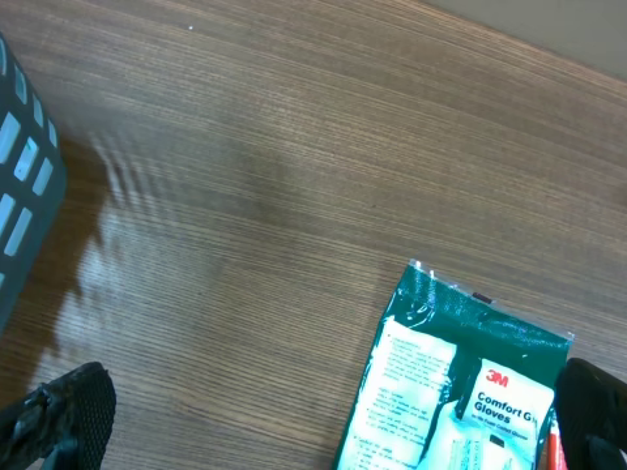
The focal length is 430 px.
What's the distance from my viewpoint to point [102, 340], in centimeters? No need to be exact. Roughly 28 centimeters
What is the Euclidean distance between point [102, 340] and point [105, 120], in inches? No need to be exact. Roughly 6 inches
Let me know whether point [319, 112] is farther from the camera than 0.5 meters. Nope
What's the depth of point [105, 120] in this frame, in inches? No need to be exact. Roughly 13 inches
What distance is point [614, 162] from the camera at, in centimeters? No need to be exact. Roughly 37 centimeters
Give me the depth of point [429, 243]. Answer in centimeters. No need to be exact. Roughly 32 centimeters
